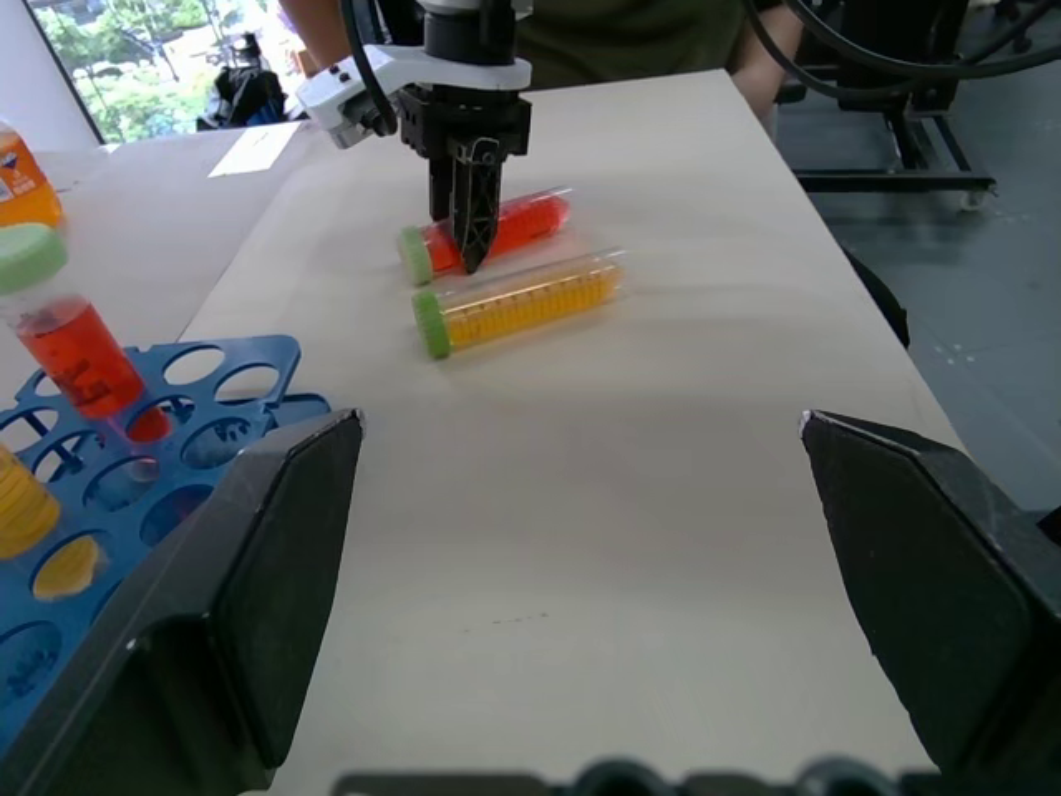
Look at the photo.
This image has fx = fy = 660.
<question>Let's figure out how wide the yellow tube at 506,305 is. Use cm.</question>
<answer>About 3.0 cm.</answer>
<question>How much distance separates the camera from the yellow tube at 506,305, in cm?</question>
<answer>It's 35.5 cm away.</answer>
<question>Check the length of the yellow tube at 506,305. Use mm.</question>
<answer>Maybe 117 mm.</answer>
